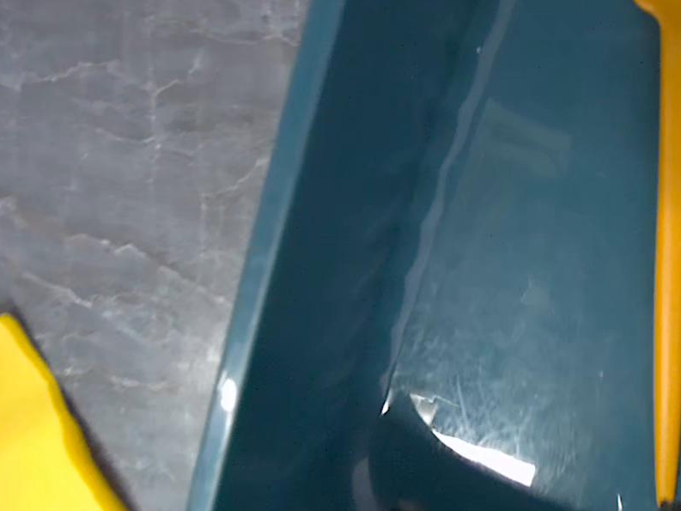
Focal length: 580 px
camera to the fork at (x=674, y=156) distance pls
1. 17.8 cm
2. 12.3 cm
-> 2. 12.3 cm
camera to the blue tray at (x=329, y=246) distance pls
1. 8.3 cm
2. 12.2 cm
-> 2. 12.2 cm
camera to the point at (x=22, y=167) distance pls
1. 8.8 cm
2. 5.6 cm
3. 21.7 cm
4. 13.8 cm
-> 3. 21.7 cm
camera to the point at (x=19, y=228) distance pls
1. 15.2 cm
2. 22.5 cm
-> 2. 22.5 cm
